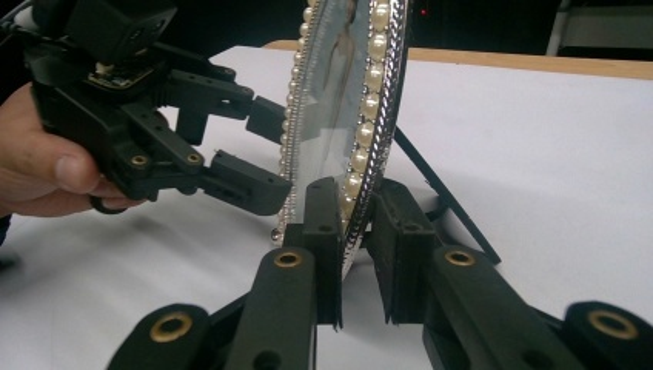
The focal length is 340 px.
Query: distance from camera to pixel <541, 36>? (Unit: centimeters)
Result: 140.4cm
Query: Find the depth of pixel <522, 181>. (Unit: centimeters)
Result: 23.6cm
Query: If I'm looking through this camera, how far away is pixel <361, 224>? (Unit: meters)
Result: 0.094m
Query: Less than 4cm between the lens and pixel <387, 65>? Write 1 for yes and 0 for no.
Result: 0
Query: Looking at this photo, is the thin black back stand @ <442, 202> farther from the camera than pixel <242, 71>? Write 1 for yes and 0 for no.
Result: 0
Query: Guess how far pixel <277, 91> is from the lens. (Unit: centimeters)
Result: 41.6cm
